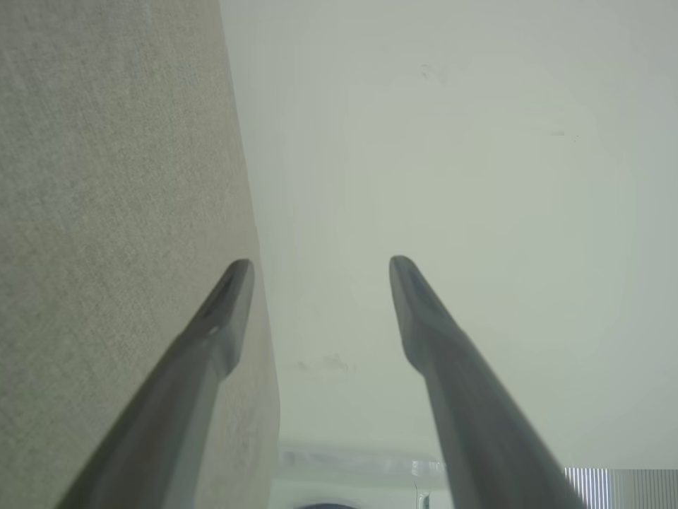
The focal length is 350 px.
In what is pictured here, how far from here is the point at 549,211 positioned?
67.4cm

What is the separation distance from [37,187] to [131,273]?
69 millimetres

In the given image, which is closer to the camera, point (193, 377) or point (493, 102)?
point (193, 377)

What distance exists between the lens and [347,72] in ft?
1.761

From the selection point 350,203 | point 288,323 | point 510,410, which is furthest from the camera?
point 288,323

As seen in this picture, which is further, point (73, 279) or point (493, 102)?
point (493, 102)

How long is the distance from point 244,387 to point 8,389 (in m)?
0.293

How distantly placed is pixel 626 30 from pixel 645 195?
0.318 m

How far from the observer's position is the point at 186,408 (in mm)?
62

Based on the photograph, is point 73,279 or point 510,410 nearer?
point 510,410

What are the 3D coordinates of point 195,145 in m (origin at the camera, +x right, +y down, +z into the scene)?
(-0.111, -0.085, 0.263)

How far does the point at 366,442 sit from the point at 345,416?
97mm

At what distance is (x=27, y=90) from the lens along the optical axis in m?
0.124

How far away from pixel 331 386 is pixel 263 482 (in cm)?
52.2

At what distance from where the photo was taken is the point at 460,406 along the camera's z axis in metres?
0.066

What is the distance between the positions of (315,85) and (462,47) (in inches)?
9.23

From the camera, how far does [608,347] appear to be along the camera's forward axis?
853 mm

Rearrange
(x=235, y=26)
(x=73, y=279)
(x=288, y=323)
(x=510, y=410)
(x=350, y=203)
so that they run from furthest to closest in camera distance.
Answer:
(x=288, y=323), (x=350, y=203), (x=235, y=26), (x=73, y=279), (x=510, y=410)

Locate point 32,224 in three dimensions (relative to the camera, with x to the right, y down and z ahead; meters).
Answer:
(-0.120, -0.012, 0.130)

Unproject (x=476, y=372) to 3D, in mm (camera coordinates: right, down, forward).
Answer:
(27, 23, 70)

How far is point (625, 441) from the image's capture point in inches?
35.51

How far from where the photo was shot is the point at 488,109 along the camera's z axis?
1.857ft

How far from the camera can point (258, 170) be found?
25.02 inches
